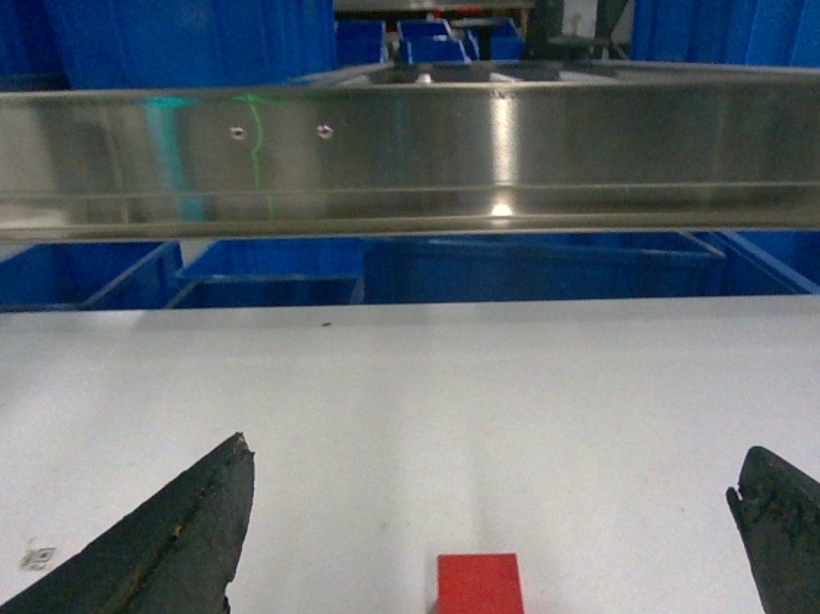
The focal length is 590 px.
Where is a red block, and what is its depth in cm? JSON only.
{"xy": [480, 608], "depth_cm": 23.2}
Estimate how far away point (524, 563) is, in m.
0.285
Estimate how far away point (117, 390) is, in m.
0.403
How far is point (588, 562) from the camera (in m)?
0.286
